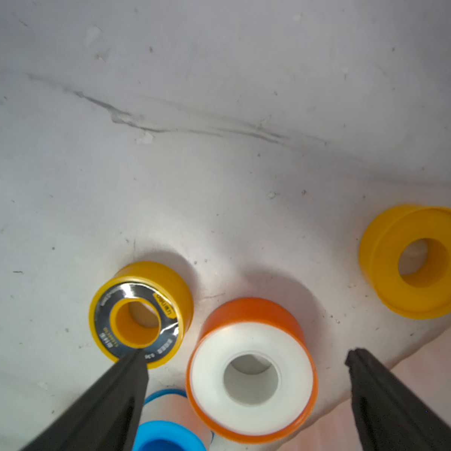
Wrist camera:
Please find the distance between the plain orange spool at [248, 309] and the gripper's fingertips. 1.9 inches
